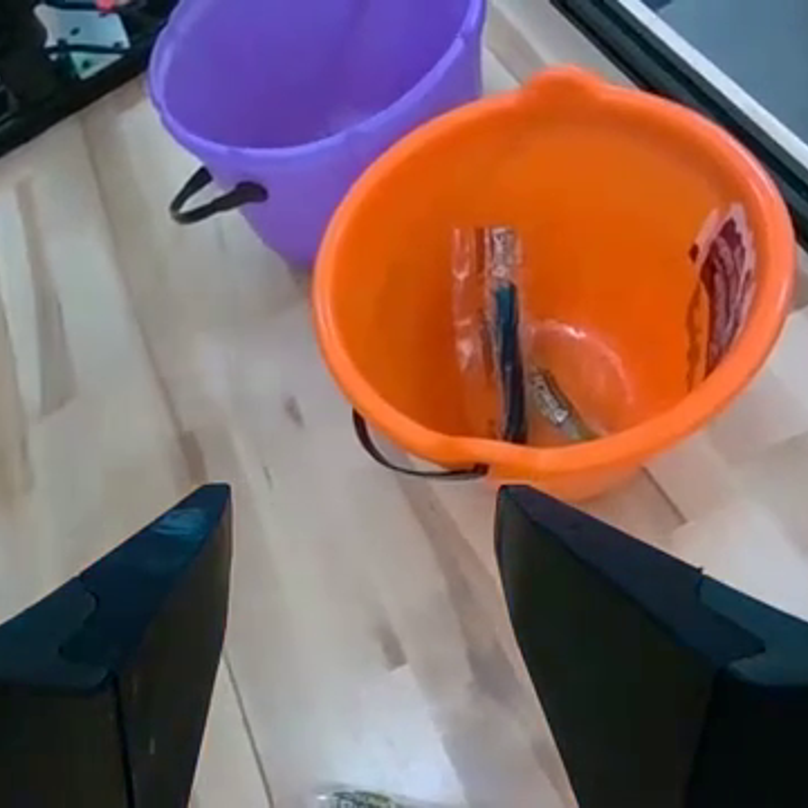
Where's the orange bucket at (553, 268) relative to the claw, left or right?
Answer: right
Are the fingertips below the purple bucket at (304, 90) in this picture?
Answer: yes
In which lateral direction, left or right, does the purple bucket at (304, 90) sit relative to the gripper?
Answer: left
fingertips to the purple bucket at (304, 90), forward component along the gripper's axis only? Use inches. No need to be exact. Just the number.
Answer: 16
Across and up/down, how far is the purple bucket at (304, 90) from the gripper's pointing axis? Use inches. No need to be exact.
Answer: left by 1 and up by 3
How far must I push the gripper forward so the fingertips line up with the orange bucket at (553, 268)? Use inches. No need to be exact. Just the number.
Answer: 10
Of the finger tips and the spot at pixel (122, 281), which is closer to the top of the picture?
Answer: the spot at pixel (122, 281)
